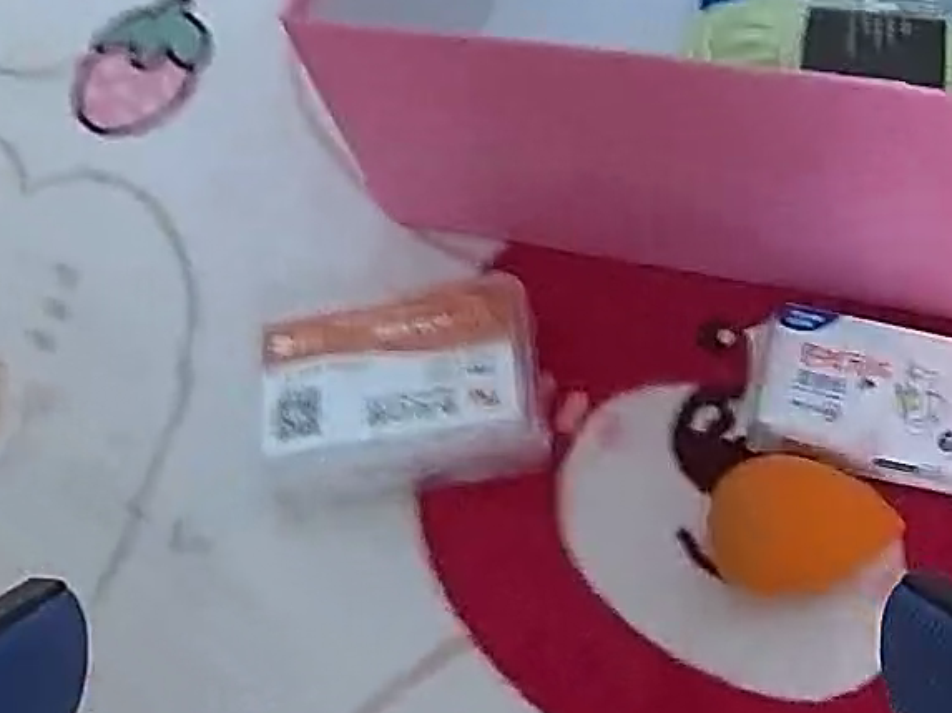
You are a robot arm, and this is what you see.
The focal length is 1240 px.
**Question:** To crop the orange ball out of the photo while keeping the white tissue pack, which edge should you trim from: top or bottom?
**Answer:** Bottom

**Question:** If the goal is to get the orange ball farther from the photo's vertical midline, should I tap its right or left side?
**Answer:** Left

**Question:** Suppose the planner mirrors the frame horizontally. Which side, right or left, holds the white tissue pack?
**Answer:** Left

